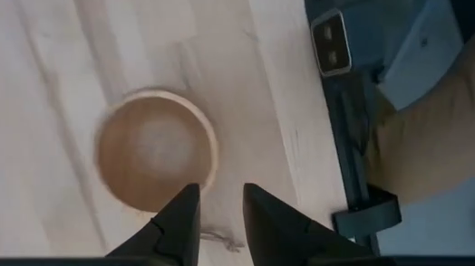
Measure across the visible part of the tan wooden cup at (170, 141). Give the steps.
Physical size: about 8.4 cm
Edges: (99, 174), (210, 123)
Apparent size = sqrt((210 - 99)^2 + (174 - 123)^2) = 122 px
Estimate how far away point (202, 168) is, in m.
0.23
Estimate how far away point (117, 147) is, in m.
0.23
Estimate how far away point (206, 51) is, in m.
0.25
